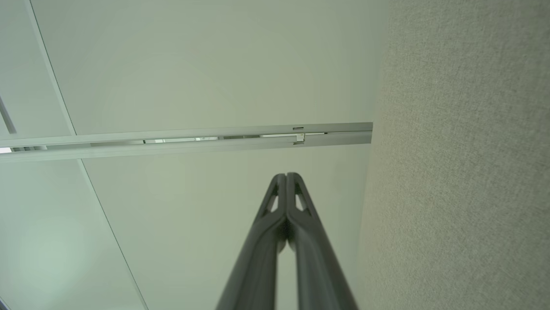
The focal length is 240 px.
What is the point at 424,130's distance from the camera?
22.1 centimetres

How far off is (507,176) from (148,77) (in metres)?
0.80

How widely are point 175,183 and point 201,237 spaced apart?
0.24m

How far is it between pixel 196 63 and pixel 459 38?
2.143ft

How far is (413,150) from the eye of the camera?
0.786 ft

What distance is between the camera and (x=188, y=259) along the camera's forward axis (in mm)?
948

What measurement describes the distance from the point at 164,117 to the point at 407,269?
73.2 cm

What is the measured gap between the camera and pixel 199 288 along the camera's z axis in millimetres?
1007

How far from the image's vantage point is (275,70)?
69.3 centimetres

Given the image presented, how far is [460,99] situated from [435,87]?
0.03 metres

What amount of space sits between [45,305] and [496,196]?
1711 millimetres

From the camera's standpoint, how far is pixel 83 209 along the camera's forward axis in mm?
874

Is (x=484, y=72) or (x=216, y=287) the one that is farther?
(x=216, y=287)

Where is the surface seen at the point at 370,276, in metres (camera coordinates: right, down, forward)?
(0.153, 0.195, 0.374)

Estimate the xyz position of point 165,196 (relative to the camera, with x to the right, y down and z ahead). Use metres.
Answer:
(-0.382, 0.147, 0.843)

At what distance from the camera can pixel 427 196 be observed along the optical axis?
0.22 meters

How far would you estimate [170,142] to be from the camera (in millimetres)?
772

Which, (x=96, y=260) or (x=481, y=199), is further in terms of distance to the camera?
(x=96, y=260)

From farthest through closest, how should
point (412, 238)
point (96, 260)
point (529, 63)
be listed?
point (96, 260) → point (412, 238) → point (529, 63)

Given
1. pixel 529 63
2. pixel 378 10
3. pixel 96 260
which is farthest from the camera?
pixel 96 260

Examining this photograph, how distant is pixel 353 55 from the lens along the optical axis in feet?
2.21

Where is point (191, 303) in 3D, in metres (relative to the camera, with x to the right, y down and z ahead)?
(-0.368, 0.656, 1.042)

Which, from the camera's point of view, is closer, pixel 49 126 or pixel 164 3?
pixel 164 3
